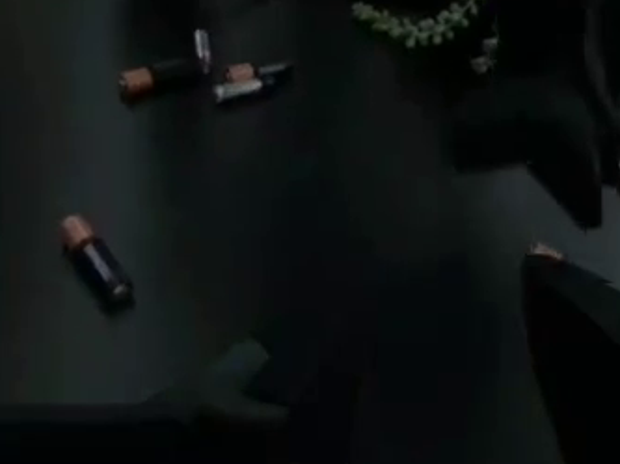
Estimate how far from the lens the dark cylindrical battery at (94, 261) is.
0.278 metres.
Compared with the jaws, is the dark cylindrical battery at (94, 261) on the left or the right?
Left.
